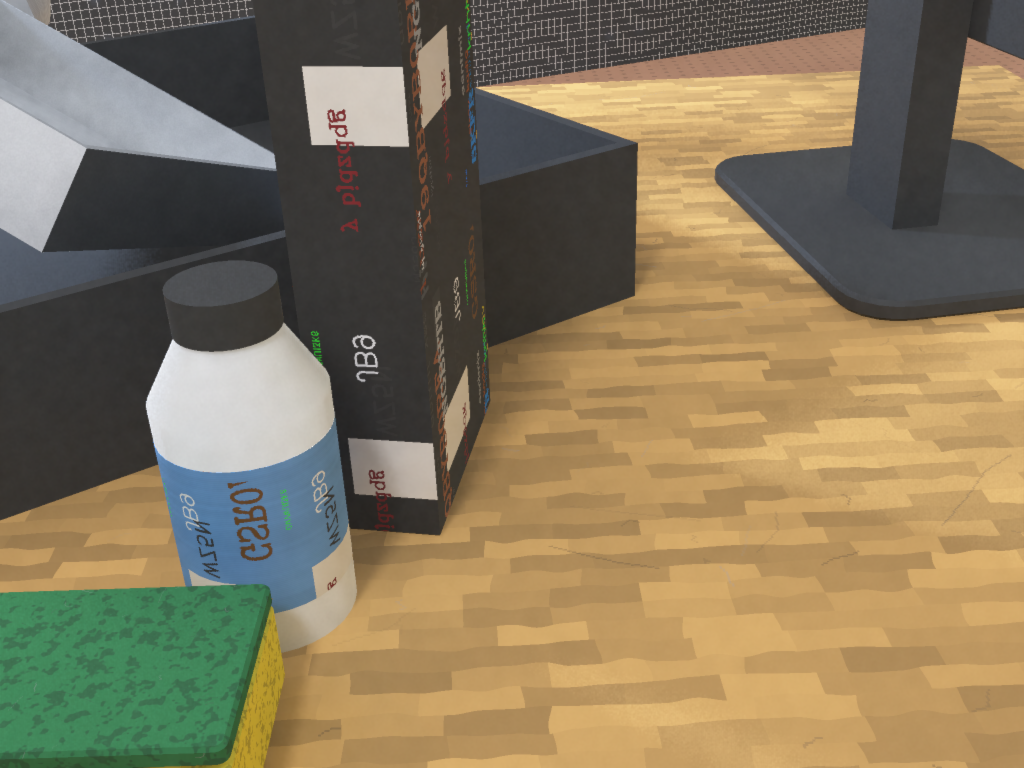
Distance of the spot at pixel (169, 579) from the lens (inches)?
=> 14.3
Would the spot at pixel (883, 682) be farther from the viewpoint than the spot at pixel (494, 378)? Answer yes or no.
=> no
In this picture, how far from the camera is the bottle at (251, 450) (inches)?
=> 11.7
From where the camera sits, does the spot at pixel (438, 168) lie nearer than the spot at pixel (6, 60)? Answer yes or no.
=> yes
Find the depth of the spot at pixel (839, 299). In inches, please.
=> 20.5
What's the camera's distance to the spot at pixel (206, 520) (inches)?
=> 12.2
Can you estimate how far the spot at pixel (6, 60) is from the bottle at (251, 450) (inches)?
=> 16.9
